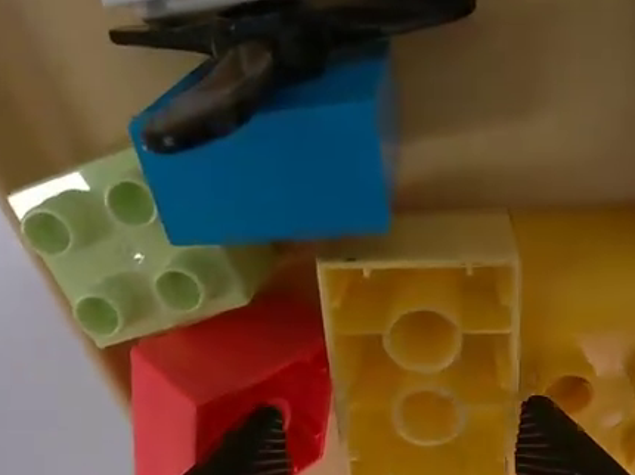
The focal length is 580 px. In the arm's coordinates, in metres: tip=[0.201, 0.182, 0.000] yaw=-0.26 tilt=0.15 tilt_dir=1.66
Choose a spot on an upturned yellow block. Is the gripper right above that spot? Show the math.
Upturned yellow block: pixel (426, 379)
Spot straight below the gripper: (406, 405)
Gap right in the image ≈ 0.004 m
Gap up in the image ≈ 0.004 m
Image right, in the arm's axes = (cos(yaw), sin(yaw)) = (cos(-0.26), sin(-0.26)) = (0.966, -0.257)
Image up, in the arm's axes = (-sin(yaw), cos(yaw)) = (0.257, 0.966)
Move = gap right · image right + gap up · image up = 0.004 · (0.966, -0.257) + 0.004 · (0.257, 0.966) = (0.005, 0.003) m
Target = tip + move = (0.201, 0.182) + (0.005, 0.003) = (0.206, 0.185) m
Distance to move = √(0.005² + 0.003²) = 0.006 m
Lined up (within 0.02 m)? 0.006 < 0.02, so yes
